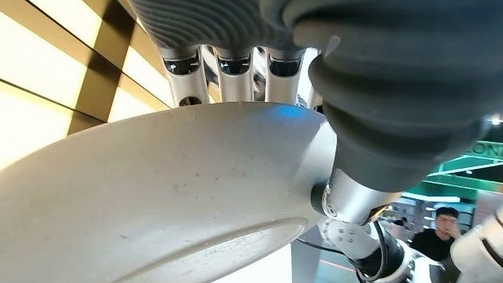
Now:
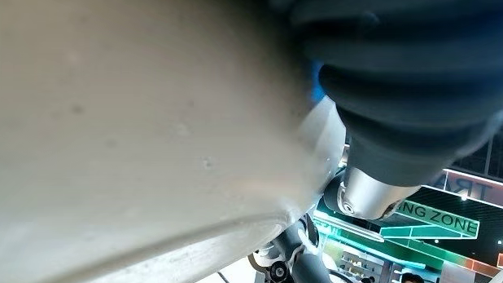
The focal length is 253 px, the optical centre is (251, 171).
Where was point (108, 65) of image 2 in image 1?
moved
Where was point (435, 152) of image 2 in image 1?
on the gripper
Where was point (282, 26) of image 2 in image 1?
moved
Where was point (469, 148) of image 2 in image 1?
on the gripper
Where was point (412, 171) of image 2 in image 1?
on the gripper
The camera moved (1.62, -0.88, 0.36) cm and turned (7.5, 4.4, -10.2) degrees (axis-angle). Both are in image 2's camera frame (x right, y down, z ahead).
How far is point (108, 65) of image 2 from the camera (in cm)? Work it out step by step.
Match in image 1: it moved, so can't triangulate
Depth by eye ≈ 4.6 cm
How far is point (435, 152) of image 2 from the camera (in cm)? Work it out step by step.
Match in image 1: it moves with the camera, so can't triangulate
Depth by eye ≈ 6.3 cm
